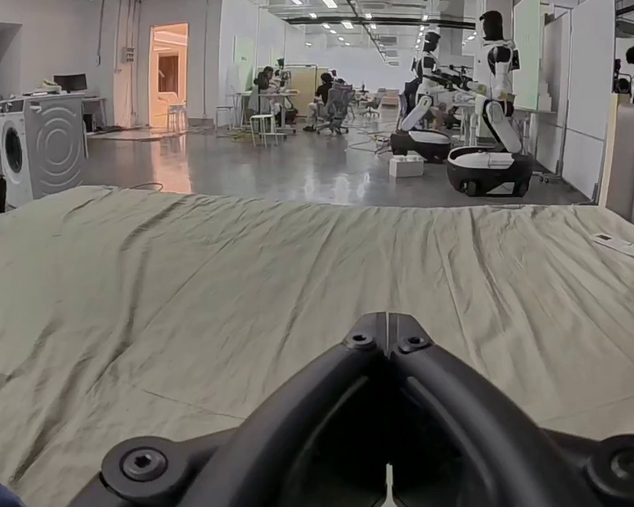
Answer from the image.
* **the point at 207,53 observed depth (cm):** 619.9
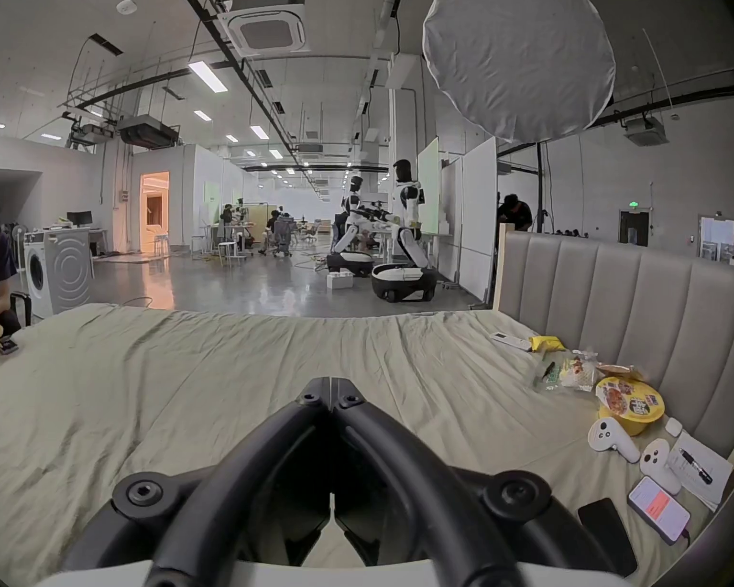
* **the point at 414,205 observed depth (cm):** 273.0
